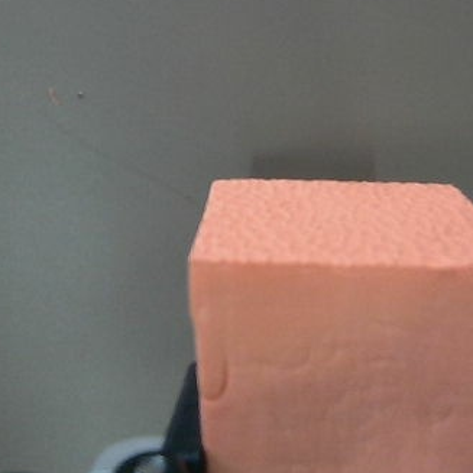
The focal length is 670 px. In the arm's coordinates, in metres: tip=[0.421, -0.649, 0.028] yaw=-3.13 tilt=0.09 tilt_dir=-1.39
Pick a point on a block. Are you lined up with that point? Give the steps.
Block: pixel (366, 314)
Spot straight below the gripper: (340, 396)
Gap right in the image ≈ 0.002 m
Gap up in the image ≈ 0.031 m
Image right, in the arm's axes = (cos(yaw), sin(yaw)) = (cos(-3.13), sin(-3.13)) = (-1.000, -0.012)
Image up, in the arm's axes = (-sin(yaw), cos(yaw)) = (0.012, -1.000)
Move = gap right × image right + gap up × image up = 0.002 × (-1.000, -0.012) + 0.031 × (0.012, -1.000) = (-0.002, -0.031) m
New position = tip + move = (0.421, -0.649) + (-0.002, -0.031) = (0.419, -0.680) m
Length of the move = √((-0.002)² + (-0.031)²) = 0.031 m
Lined up (within 0.02 m)? 0.031 ≥ 0.02, so no
